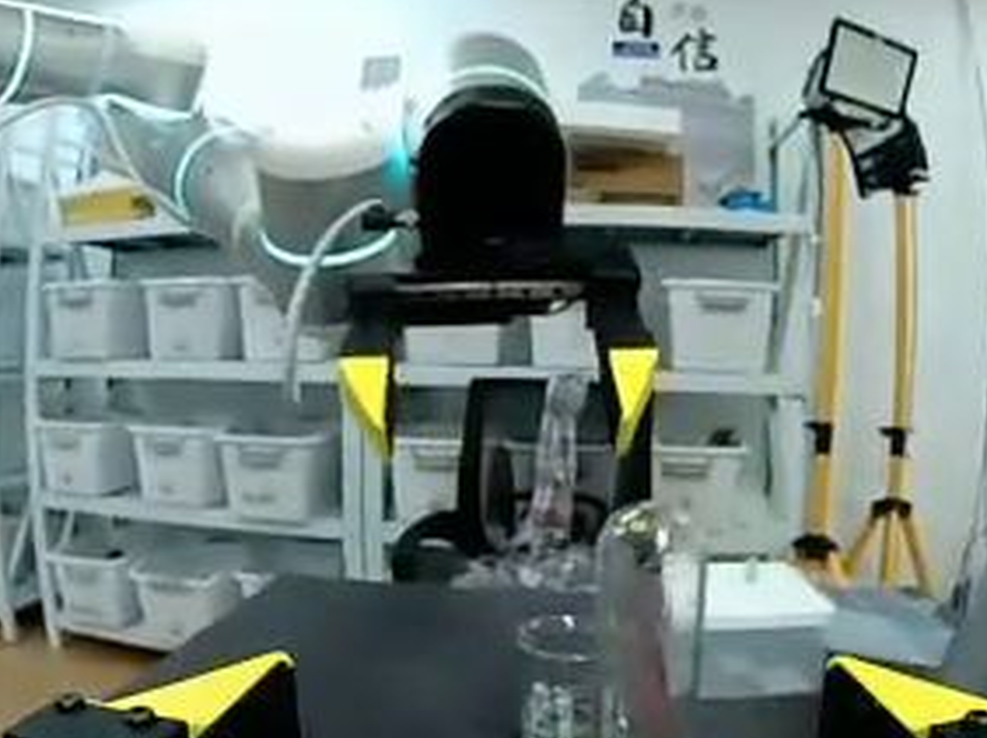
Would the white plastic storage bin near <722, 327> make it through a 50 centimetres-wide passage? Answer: yes
